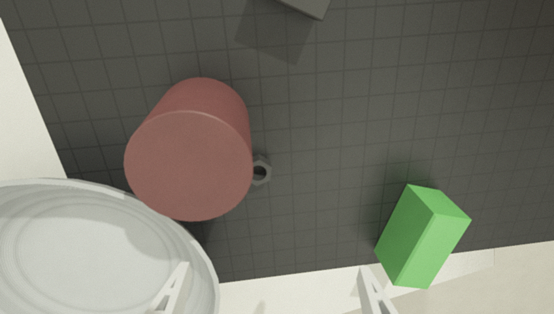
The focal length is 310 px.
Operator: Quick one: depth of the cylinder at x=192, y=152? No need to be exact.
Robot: approximately 13 cm
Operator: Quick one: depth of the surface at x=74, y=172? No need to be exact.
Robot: approximately 19 cm
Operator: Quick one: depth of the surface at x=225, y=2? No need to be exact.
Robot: approximately 16 cm
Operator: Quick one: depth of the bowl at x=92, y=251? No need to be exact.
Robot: approximately 21 cm
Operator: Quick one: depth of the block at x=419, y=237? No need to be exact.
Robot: approximately 19 cm
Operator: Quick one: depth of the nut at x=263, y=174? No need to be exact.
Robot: approximately 20 cm
